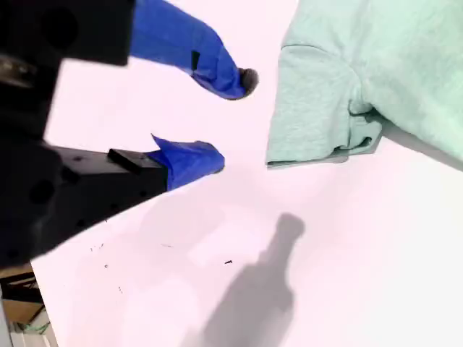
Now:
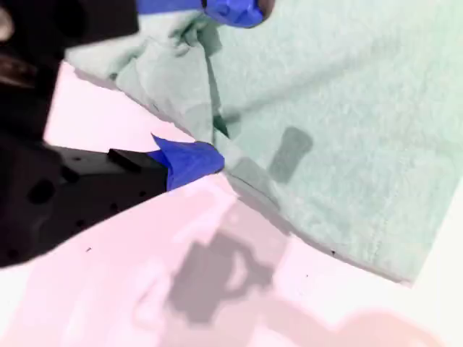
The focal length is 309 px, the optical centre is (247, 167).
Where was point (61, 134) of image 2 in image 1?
[226, 131]
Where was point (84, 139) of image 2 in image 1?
[255, 141]
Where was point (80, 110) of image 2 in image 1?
[256, 109]
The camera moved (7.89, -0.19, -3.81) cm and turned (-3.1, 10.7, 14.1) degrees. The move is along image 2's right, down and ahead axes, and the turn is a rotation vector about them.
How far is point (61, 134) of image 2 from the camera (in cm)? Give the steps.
In image 1: (226, 131)
Lens distortion: too large to triangulate
Depth by eye ≈ 23.5 cm
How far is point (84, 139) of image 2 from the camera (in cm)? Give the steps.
In image 1: (255, 141)
Lens distortion: small
Corrected for the turn = (255, 141) rotated by (3.1, -10.7, -14.1) degrees = (188, 130)
Disparity in x = 188 - 84 = 104 px
Pixels from centre = 188 - 247 = -59 px
Depth = (focal length × move right - pixels from centre × move ahead) / disparity = (309 × 7.89 - (-59) × (-3.81)) / 104 = (2438.01 - 224.79) / 104 = 2213.22 / 104 = 21.3 cm
